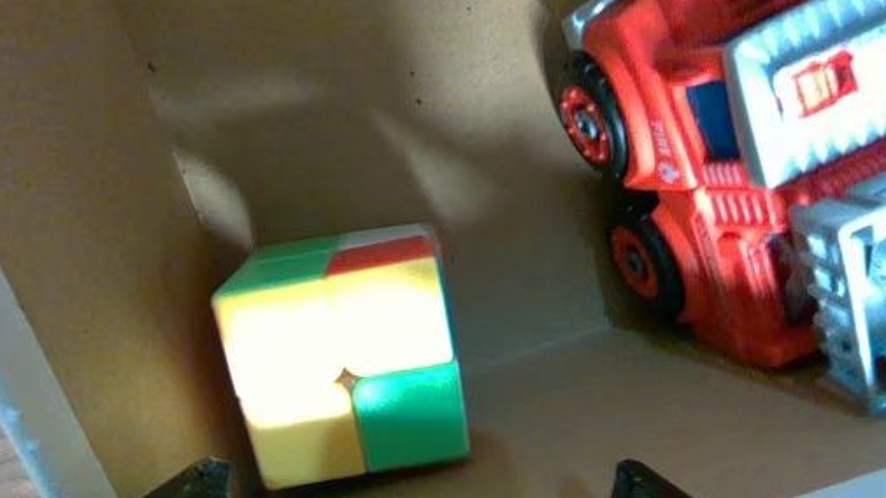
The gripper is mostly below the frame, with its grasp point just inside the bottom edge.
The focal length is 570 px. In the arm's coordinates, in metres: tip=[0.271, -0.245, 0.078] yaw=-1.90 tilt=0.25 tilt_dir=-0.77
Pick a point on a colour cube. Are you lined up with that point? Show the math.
Colour cube: pixel (328, 305)
Going straight down, the gripper lands at: (389, 401)
Offset right in the picture ≈ -0.013 m
Offset up in the picture ≈ 0.023 m
Picture right, in the arm's axes = (cos(yaw), sin(yaw)) = (cos(-1.90), sin(-1.90)) = (-0.323, -0.946)
Picture up, in the arm's axes = (-sin(yaw), cos(yaw)) = (0.946, -0.323)
Move = offset right × picture right + offset up × picture up = -0.013 × (-0.323, -0.946) + 0.023 × (0.946, -0.323) = (0.026, 0.005) m
Goal = tip + move = (0.271, -0.245) + (0.026, 0.005) = (0.297, -0.240) m
Length of the move = √(0.026² + 0.005²) = 0.026 m
Lined up (within 0.02 m)? 0.026 ≥ 0.02, so no
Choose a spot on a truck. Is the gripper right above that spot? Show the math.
Truck: pixel (753, 85)
Going straight down, the gripper lands at: (389, 401)
Offset right in the picture ≈ 0.065 m
Offset up in the picture ≈ 0.069 m
Picture right, in the arm's axes = (cos(yaw), sin(yaw)) = (cos(-1.90), sin(-1.90)) = (-0.323, -0.946)
Picture up, in the arm's axes = (-sin(yaw), cos(yaw)) = (0.946, -0.323)
Move = offset right × picture right + offset up × picture up = 0.065 × (-0.323, -0.946) + 0.069 × (0.946, -0.323) = (0.044, -0.084) m
Goal = tip + move = (0.271, -0.245) + (0.044, -0.084) = (0.315, -0.329) m
Length of the move = √(0.044² + (-0.084)²) = 0.095 m
Lined up (within 0.02 m)? 0.095 ≥ 0.02, so no
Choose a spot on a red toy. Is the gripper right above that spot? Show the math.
Red toy: pixel (704, 255)
Going straight down, the gripper lands at: (389, 401)
Offset right in the picture ≈ 0.075 m
Offset up in the picture ≈ 0.033 m
Picture right, in the arm's axes = (cos(yaw), sin(yaw)) = (cos(-1.90), sin(-1.90)) = (-0.323, -0.946)
Picture up, in the arm's axes = (-sin(yaw), cos(yaw)) = (0.946, -0.323)
Move = offset right × picture right + offset up × picture up = 0.075 × (-0.323, -0.946) + 0.033 × (0.946, -0.323) = (0.007, -0.082) m
Goal = tip + move = (0.271, -0.245) + (0.007, -0.082) = (0.278, -0.327) m
Length of the move = √(0.007² + (-0.082)²) = 0.082 m
Lined up (within 0.02 m)? 0.082 ≥ 0.02, so no
